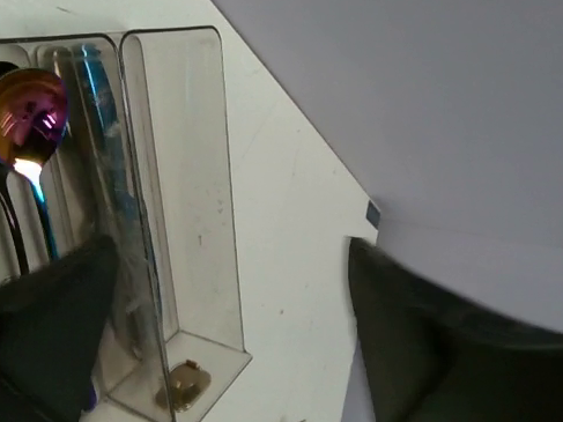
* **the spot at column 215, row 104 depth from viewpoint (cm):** 27
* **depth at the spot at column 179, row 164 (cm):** 33
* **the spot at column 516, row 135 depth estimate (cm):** 45
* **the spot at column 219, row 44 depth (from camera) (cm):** 25
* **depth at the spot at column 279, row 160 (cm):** 47
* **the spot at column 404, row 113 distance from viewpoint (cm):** 46
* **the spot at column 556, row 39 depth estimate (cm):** 30
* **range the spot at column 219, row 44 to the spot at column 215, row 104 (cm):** 4
